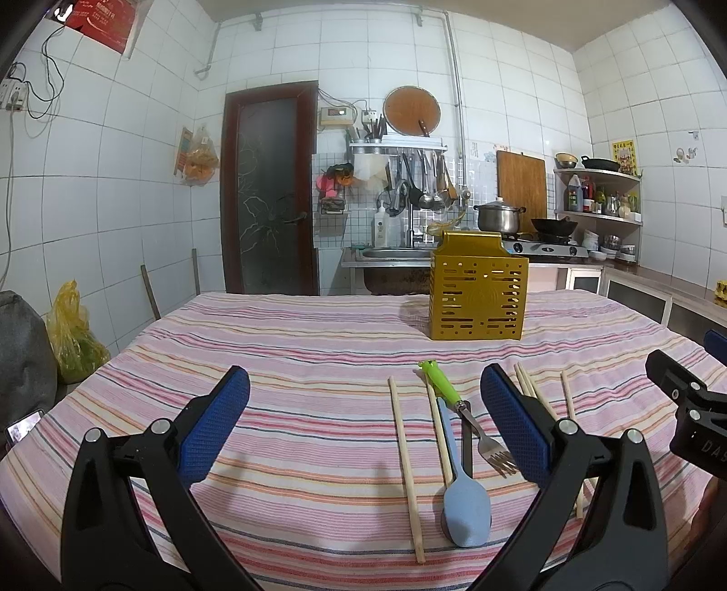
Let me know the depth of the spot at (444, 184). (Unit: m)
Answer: ~1.59 m.
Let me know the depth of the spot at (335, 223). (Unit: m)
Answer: ~1.69 m.
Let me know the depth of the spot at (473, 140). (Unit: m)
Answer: ~1.59 m.
